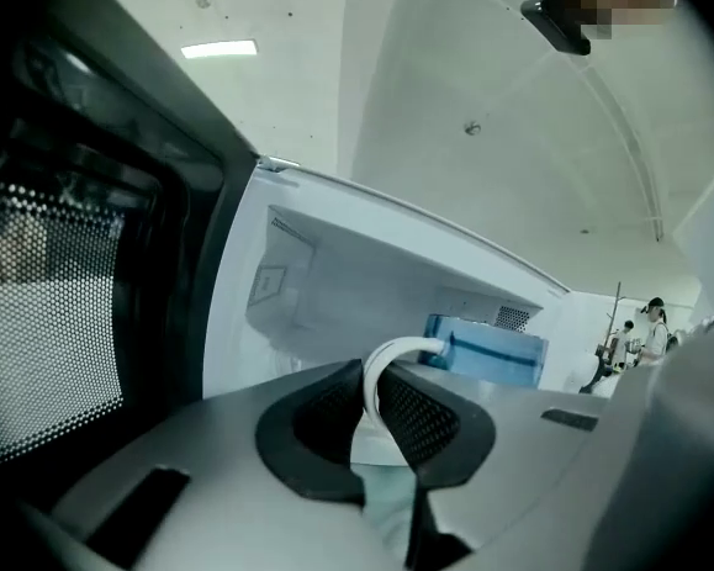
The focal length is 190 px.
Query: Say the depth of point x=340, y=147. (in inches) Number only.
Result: 61.9
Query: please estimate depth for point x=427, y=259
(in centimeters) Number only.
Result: 13.2
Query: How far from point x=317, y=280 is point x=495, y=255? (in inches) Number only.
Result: 12.1
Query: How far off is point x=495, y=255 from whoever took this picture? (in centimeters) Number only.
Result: 13.4
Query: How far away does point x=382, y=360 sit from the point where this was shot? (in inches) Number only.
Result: 3.9
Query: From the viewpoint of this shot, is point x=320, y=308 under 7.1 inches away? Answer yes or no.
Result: No
